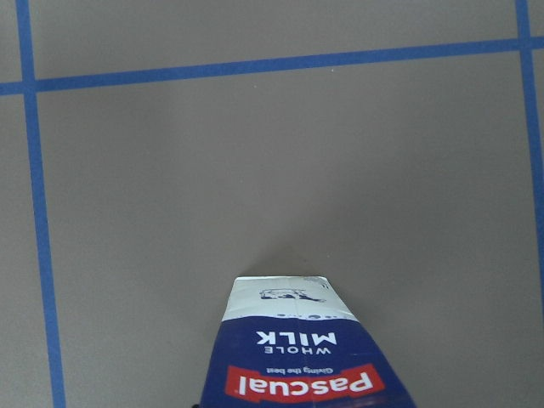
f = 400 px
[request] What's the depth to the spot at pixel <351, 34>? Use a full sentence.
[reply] Measured from the camera, the spot at pixel <351, 34> is 31.7 centimeters away.
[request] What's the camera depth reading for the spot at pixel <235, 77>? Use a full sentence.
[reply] The spot at pixel <235, 77> lies at roughly 31.5 centimeters from the camera.
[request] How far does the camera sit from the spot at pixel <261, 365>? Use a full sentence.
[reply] Measured from the camera, the spot at pixel <261, 365> is 16.7 centimeters away.
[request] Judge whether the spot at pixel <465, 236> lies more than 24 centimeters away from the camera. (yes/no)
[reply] Yes
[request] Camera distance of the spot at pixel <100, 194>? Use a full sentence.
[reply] The camera's distance to the spot at pixel <100, 194> comes out to 31.2 centimeters.
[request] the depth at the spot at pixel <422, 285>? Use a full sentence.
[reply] Looking through the camera, the spot at pixel <422, 285> is about 32.0 centimeters away.
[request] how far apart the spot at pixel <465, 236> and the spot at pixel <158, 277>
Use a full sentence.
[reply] Between the spot at pixel <465, 236> and the spot at pixel <158, 277>, the distance is 24.9 centimeters.
